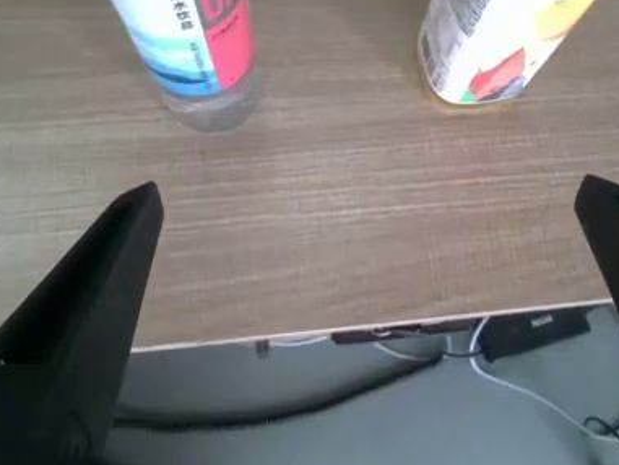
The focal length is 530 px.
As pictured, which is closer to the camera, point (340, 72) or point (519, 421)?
point (340, 72)

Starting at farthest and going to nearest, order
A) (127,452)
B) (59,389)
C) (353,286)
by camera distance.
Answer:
1. (127,452)
2. (353,286)
3. (59,389)

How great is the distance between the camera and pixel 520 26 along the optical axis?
0.22 meters

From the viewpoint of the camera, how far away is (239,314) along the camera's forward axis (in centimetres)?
28.4

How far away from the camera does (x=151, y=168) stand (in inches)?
11.89

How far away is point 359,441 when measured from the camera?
967 millimetres

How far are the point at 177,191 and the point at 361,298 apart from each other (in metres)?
0.12

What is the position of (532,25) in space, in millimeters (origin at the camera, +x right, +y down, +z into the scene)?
(94, -88, 218)

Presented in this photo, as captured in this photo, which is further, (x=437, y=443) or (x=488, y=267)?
(x=437, y=443)

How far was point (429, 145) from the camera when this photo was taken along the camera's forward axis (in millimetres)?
309

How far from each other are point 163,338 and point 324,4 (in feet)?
0.73

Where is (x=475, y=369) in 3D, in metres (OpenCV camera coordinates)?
(0.316, 0.261, 1.004)

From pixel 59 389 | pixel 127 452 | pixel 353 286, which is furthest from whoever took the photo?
pixel 127 452

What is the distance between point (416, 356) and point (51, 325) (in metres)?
0.98

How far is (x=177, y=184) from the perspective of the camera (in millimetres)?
300

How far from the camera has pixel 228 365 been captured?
993 millimetres

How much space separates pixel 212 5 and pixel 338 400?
0.88 meters

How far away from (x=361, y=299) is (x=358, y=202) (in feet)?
0.18

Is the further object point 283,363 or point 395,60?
point 283,363

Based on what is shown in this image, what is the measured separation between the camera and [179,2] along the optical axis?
0.626ft

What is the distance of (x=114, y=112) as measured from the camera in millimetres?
309

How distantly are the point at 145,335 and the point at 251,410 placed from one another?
0.75 m

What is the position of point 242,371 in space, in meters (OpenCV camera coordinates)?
(-0.123, 0.256, 0.990)
